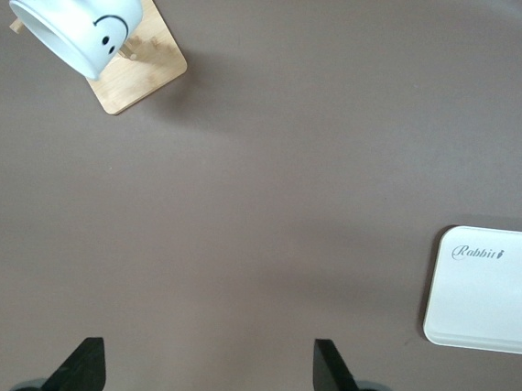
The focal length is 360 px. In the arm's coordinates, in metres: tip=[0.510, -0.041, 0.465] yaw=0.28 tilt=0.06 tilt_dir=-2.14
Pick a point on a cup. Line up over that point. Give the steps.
Cup: pixel (85, 32)
Spot straight below the gripper: (238, 224)
Error right in the image: about -0.124 m
Error up in the image: about 0.214 m
Image right, in the arm's axes = (cos(yaw), sin(yaw)) = (cos(0.28), sin(0.28)) = (0.961, 0.276)
Image up, in the arm's axes = (-sin(yaw), cos(yaw)) = (-0.276, 0.961)
Move = error right * image right + error up * image up = -0.124 * (0.961, 0.276) + 0.214 * (-0.276, 0.961) = (-0.178, 0.171) m
New position = tip + move = (0.510, -0.041) + (-0.178, 0.171) = (0.332, 0.130) m
Length of the move = sqrt((-0.178)^2 + 0.171^2) = 0.247 m
Lined up before moving (within 0.02 m)? 0.247 >= 0.02, so no
